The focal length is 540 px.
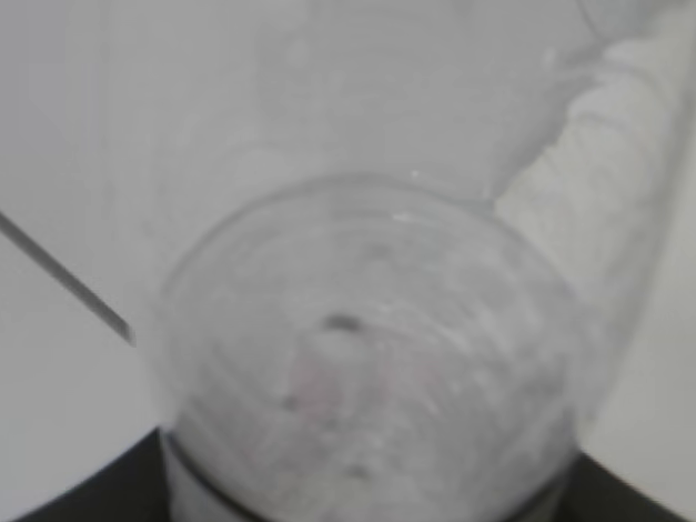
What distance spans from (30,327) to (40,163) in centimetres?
8.7

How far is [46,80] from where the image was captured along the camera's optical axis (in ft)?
0.927

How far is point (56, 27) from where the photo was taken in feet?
0.916

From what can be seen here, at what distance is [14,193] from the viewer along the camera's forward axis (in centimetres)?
28.6

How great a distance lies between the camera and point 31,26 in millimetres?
276

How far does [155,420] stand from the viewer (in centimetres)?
33.2

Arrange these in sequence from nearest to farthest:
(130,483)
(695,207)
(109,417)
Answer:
(130,483) → (695,207) → (109,417)

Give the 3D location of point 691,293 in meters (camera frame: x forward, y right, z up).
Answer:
(0.238, 0.148, -0.014)

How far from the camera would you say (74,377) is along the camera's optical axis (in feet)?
1.011

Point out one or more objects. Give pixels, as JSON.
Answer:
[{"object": "blurred clear bottle", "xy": [373, 360]}]

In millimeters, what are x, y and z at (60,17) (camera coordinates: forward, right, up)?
(279, -148, 125)

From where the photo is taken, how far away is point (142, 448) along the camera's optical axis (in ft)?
0.273

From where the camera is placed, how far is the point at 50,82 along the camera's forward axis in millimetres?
283

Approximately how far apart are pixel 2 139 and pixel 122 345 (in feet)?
0.410

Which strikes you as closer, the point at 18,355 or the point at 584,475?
the point at 584,475

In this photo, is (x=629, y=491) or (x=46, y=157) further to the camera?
(x=46, y=157)

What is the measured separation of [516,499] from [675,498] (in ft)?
0.469

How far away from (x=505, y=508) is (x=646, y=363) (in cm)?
17.4
